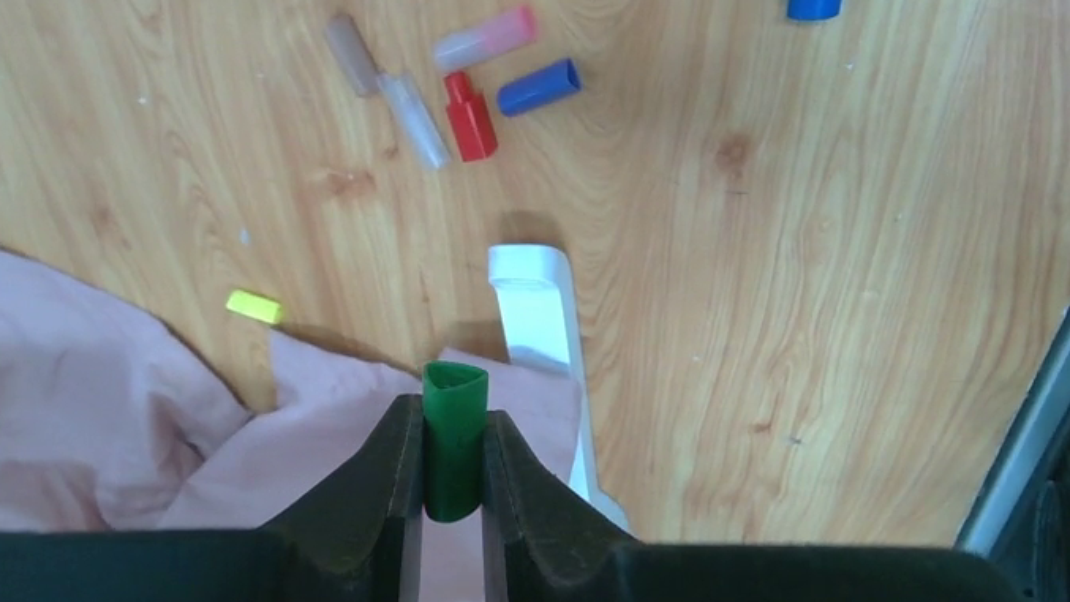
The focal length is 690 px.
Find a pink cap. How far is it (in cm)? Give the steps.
Pixel: (506, 30)
Edges: (434, 60), (534, 20)
Size in pixels = sqrt((534 - 434)^2 + (60 - 20)^2) = 108 px
Physical size: about 4.0 cm
Depth = focal length * physical size / size in pixels = 690 * 4.0 / 108 = 25.6 cm
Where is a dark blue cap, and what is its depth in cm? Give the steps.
Pixel: (539, 89)
Edges: (497, 105), (577, 72)
Size in pixels = sqrt((577 - 497)^2 + (105 - 72)^2) = 87 px
Physical size: about 3.2 cm
Depth = focal length * physical size / size in pixels = 690 * 3.2 / 87 = 25.4 cm
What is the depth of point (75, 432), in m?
0.525
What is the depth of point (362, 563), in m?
0.060
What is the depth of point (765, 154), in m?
0.243
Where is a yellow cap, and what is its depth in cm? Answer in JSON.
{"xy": [255, 307], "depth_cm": 38.7}
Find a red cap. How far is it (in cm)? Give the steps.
Pixel: (470, 120)
Edges: (455, 73), (481, 158)
Size in pixels = sqrt((481 - 455)^2 + (158 - 73)^2) = 89 px
Physical size: about 3.4 cm
Depth = focal length * physical size / size in pixels = 690 * 3.4 / 89 = 26.4 cm
